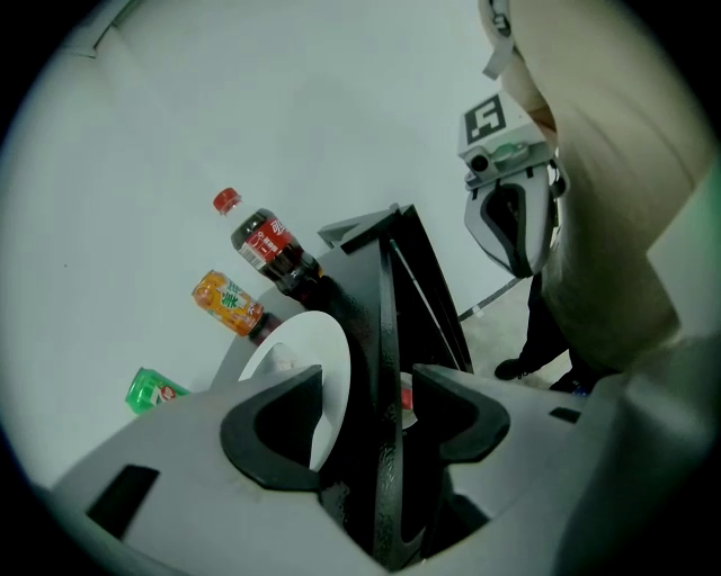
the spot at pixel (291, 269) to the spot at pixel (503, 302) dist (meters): 1.329
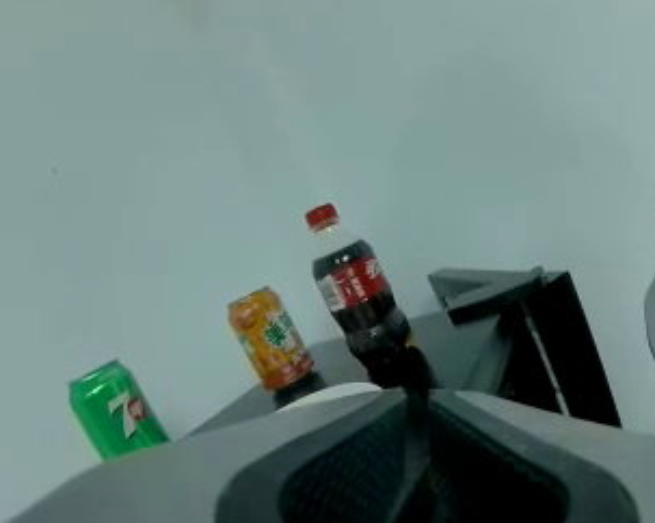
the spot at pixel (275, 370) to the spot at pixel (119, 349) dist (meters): 0.229
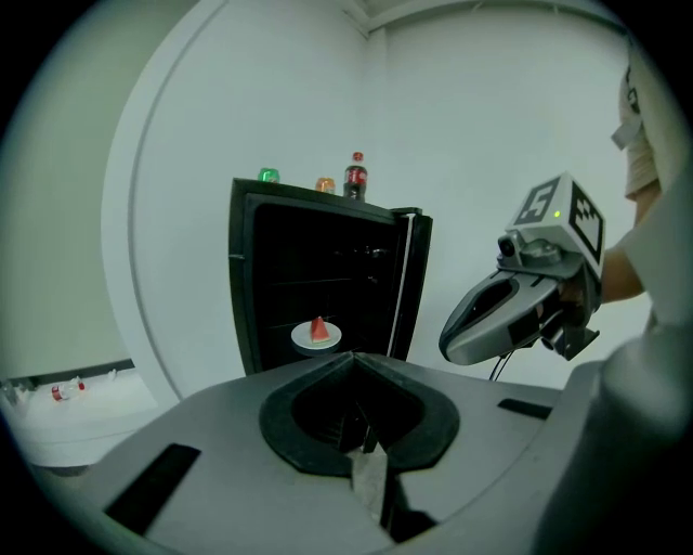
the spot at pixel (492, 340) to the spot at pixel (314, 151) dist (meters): 0.819
